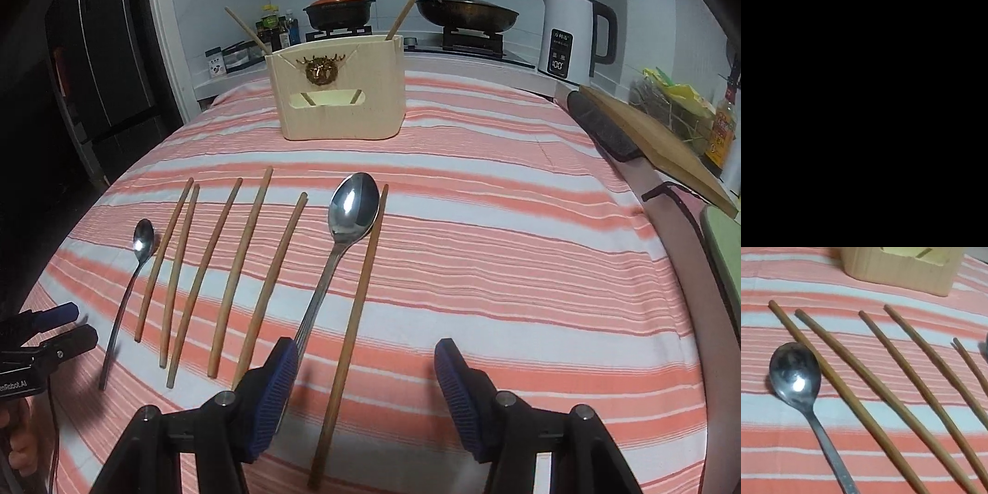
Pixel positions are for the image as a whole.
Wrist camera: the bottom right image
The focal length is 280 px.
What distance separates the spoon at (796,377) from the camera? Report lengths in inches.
~6.9 in
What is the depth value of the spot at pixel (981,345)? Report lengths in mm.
~309 mm
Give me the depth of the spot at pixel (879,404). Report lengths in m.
~0.196 m
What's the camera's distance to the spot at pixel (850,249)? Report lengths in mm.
~357 mm
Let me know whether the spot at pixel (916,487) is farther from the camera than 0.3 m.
no
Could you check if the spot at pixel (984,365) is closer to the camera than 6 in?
no
